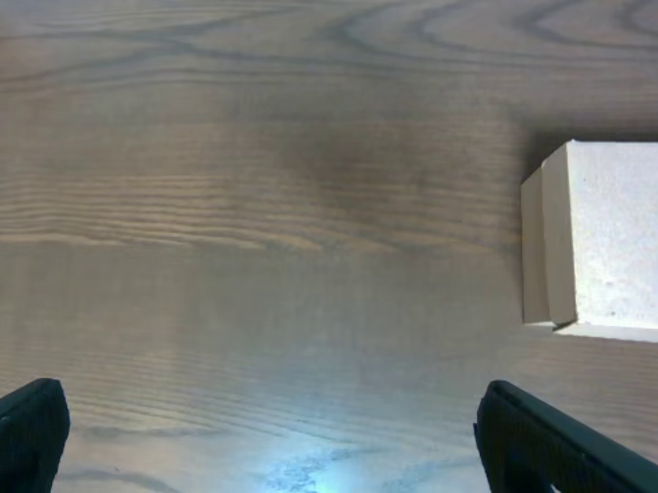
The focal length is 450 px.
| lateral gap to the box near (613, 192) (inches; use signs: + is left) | -9.8 |
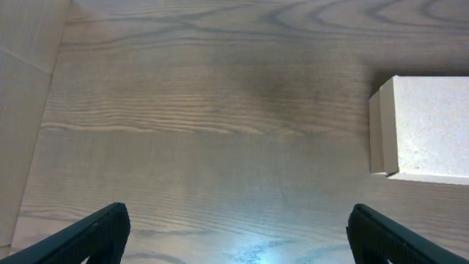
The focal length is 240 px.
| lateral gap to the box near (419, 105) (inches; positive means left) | -9.7 |
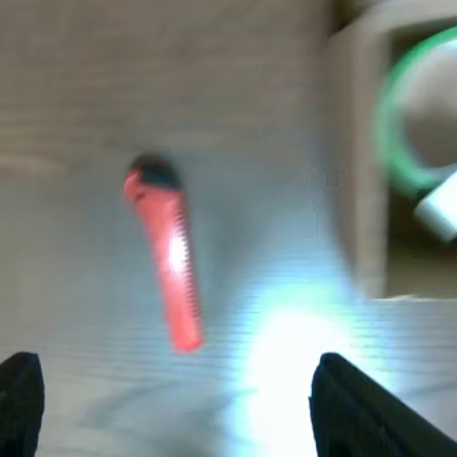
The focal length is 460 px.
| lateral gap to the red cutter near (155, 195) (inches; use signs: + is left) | +0.4 |
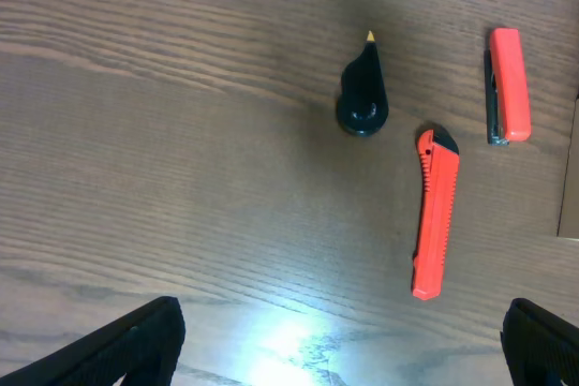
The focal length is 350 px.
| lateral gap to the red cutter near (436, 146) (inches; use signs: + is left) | -3.4 |
